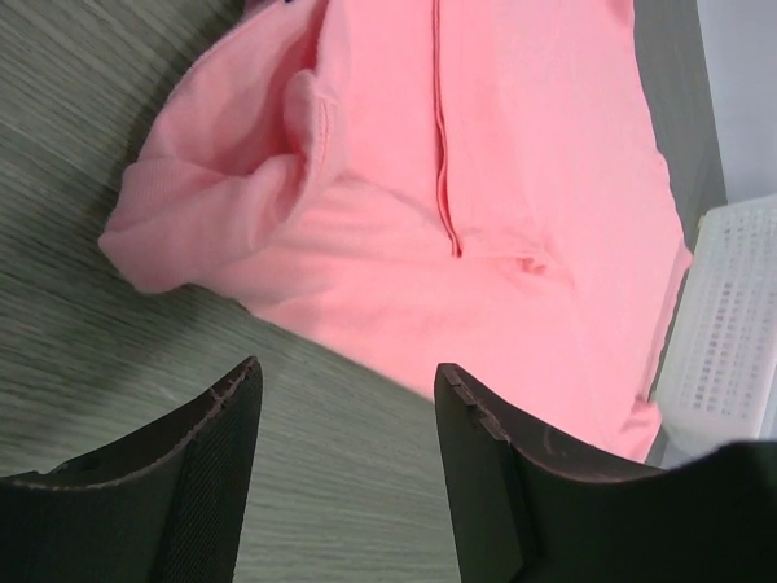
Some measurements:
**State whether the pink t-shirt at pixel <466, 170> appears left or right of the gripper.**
right

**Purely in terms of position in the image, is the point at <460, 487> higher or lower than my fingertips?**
lower

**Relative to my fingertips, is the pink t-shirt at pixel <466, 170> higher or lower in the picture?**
higher

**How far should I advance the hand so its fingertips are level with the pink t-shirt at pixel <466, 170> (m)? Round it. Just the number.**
0.13

